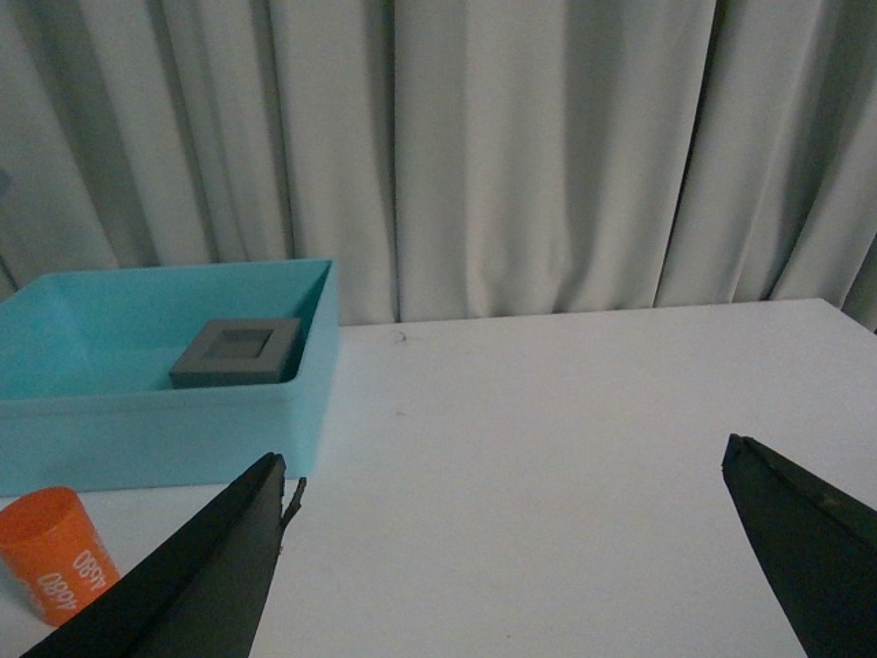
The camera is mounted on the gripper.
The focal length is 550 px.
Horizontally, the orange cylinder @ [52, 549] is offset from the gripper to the left.
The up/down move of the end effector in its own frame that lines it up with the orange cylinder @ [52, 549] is 20.0 cm down.
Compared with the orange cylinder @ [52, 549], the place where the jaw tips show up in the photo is higher.
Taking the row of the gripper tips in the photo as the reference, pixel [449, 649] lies below it.
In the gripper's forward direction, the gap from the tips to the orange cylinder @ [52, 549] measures 13.7 cm.
